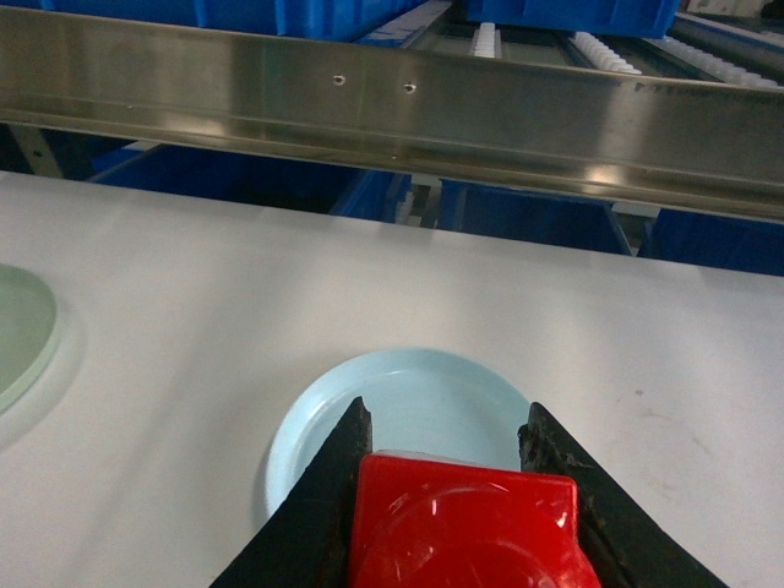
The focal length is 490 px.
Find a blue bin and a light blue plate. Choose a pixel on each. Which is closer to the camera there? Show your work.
Blue bin: pixel (635, 18), depth ≈ 78.1 cm
Light blue plate: pixel (434, 403), depth ≈ 35.1 cm
Comparison: 35.1 < 78.1
Closer to the camera: light blue plate
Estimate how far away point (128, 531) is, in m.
0.280
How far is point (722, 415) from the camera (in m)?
0.363
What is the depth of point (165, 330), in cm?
39.1
